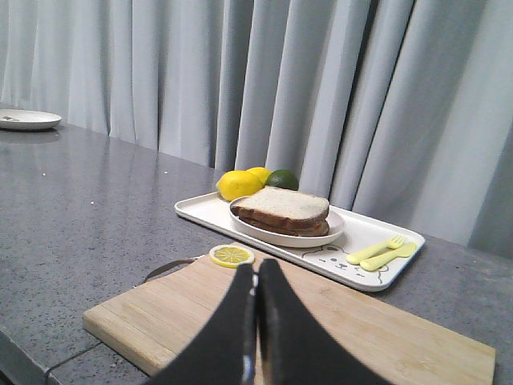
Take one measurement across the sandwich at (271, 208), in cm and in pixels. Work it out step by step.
Real size ≈ 15.0 cm
Endpoints: (234, 202), (325, 219)
Apparent size = √((325 − 234)² + (219 − 202)²) = 93 px
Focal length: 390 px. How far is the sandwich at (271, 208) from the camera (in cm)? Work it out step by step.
Distance = focal length × real size ÷ apparent size = 390 × 15.0 ÷ 93 = 62.9 cm
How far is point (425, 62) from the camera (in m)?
0.720
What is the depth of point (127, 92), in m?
1.167
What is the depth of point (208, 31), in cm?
96.5
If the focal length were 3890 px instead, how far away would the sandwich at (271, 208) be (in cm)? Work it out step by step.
Distance = focal length × real size ÷ apparent size = 3890 × 15.0 ÷ 93 = 627.4 cm
